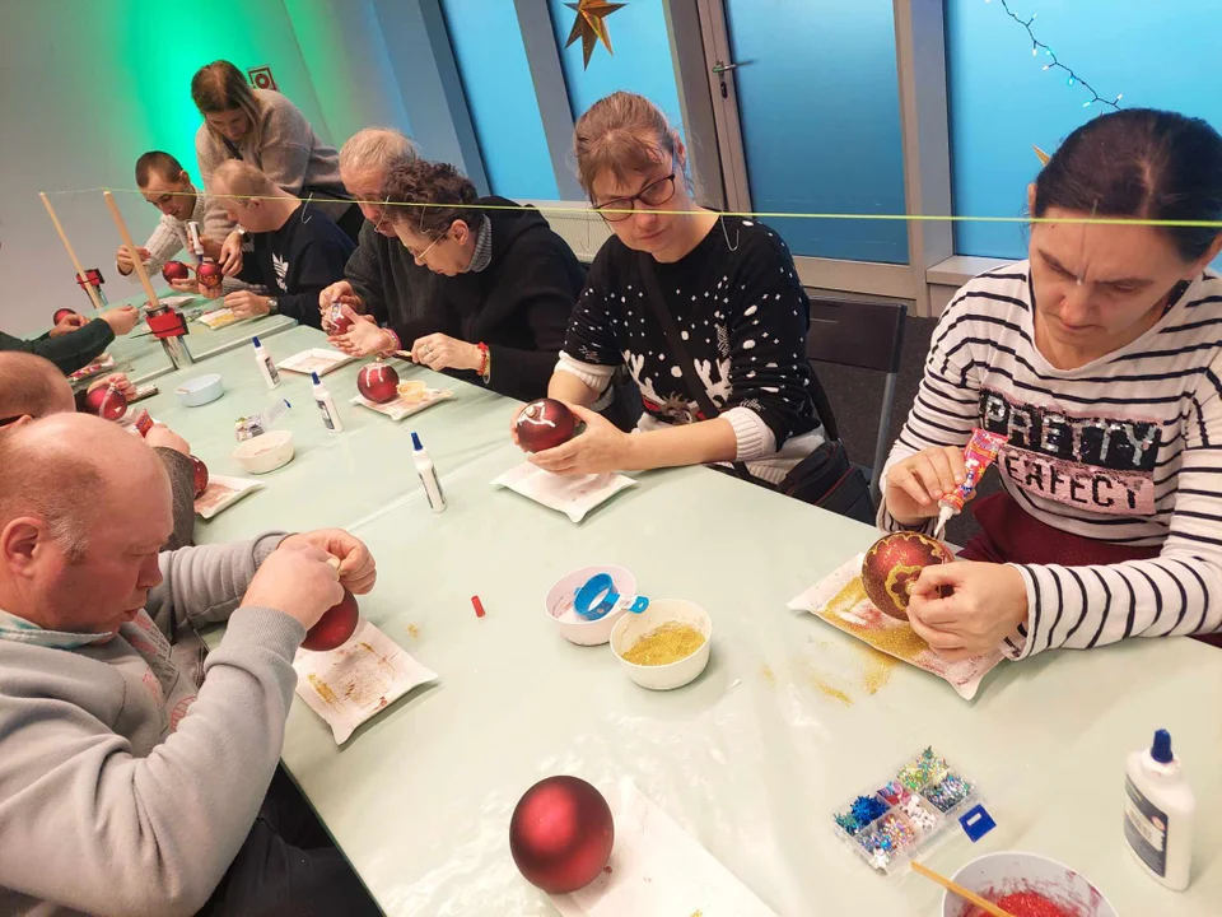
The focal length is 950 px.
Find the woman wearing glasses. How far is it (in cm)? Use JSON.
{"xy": [680, 317], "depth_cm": 162.4}
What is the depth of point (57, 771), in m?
0.854
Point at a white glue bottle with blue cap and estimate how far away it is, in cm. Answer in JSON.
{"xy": [1160, 813], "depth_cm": 71.6}
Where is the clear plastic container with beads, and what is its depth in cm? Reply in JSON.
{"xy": [905, 811], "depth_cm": 84.0}
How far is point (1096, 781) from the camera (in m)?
0.838
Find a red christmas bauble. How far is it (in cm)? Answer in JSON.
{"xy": [561, 834], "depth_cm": 81.2}
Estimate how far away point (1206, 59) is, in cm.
239.3
